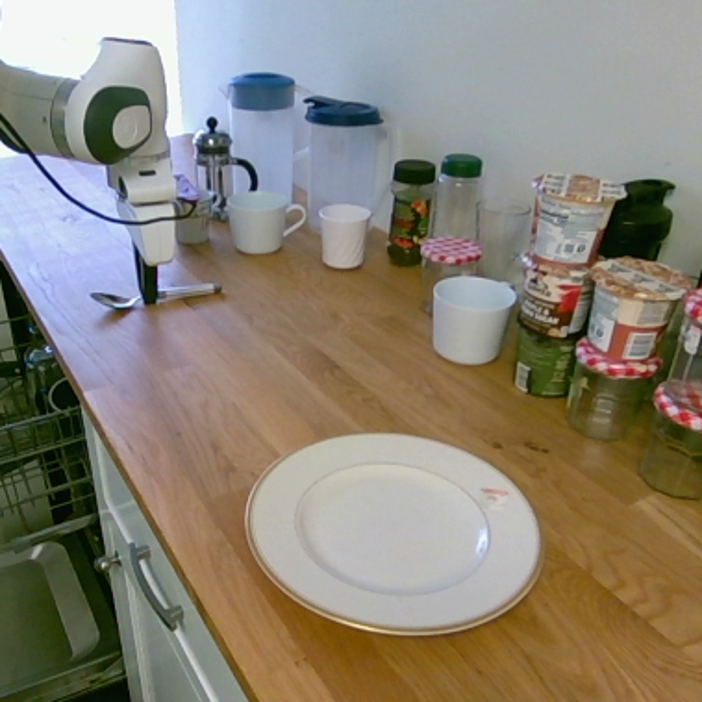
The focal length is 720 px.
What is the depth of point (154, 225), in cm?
89.7
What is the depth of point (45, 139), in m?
0.822
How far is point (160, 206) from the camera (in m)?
0.900
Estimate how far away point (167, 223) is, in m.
0.902
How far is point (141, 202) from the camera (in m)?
0.885
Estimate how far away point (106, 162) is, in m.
0.826
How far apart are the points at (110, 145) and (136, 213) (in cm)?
10.0
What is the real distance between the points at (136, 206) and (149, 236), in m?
0.039
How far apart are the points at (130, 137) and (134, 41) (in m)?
0.114
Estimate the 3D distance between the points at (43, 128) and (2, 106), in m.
0.053
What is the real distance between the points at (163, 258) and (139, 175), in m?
0.106
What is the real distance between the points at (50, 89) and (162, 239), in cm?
20.8
